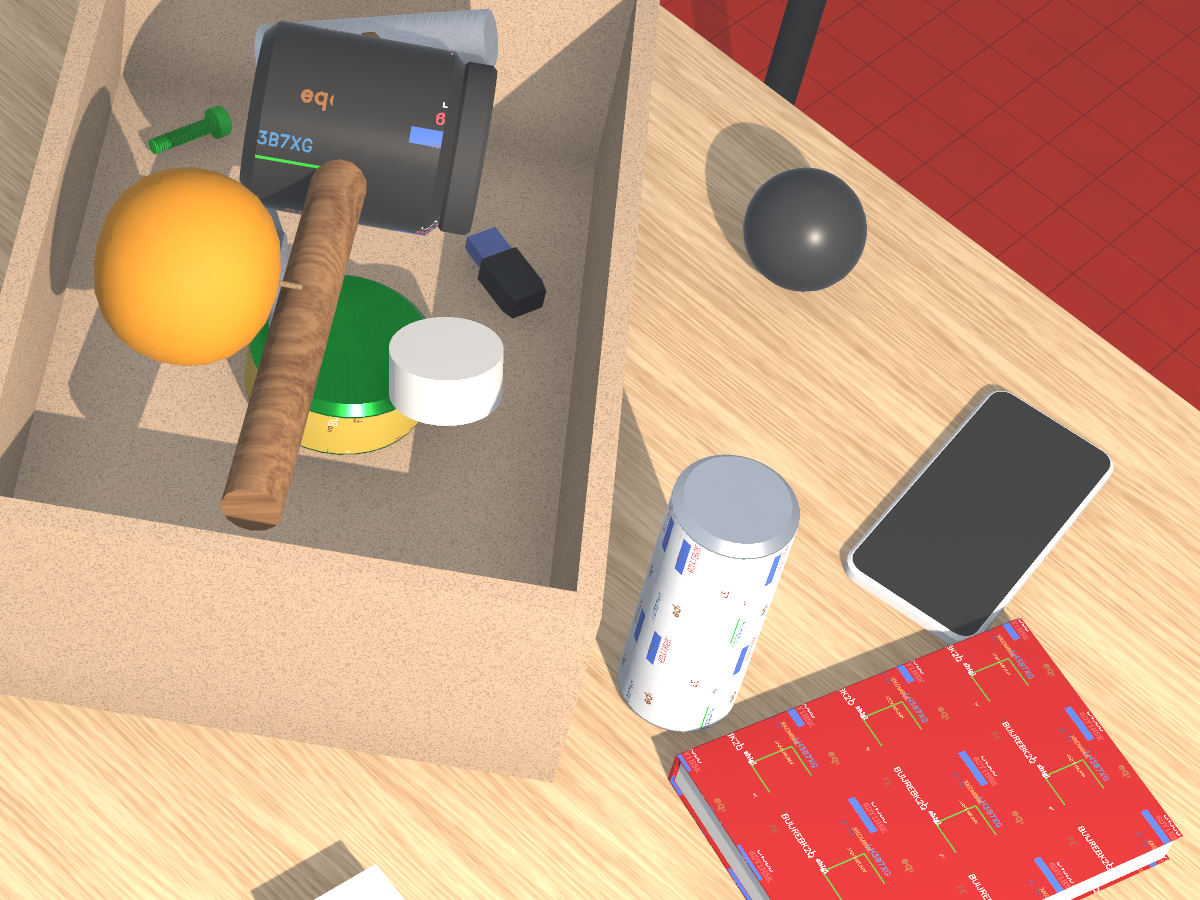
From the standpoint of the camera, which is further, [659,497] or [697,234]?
[697,234]

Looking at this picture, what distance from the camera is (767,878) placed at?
4.208 feet

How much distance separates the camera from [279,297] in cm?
132.4

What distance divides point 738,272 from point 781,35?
2.839 ft

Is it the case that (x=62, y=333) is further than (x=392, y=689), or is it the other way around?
(x=62, y=333)

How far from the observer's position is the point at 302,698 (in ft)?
4.21

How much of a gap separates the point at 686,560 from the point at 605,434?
0.07 meters

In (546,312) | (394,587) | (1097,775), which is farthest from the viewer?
(546,312)

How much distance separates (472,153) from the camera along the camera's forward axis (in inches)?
54.29

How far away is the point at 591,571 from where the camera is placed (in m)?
1.24

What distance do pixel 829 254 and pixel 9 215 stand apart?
388 mm

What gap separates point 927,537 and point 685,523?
21.3 centimetres

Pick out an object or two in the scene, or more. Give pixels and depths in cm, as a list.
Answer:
- book (929, 787): 132.5 cm
- ball (805, 229): 147.7 cm

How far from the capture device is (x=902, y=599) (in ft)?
4.60

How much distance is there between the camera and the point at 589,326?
4.609ft

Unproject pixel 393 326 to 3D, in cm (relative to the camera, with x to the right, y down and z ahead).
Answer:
(-9.4, -5.6, 141.3)

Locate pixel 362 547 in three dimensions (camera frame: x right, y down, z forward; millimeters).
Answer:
(-105, 43, 1375)

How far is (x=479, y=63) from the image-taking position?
1.41 meters
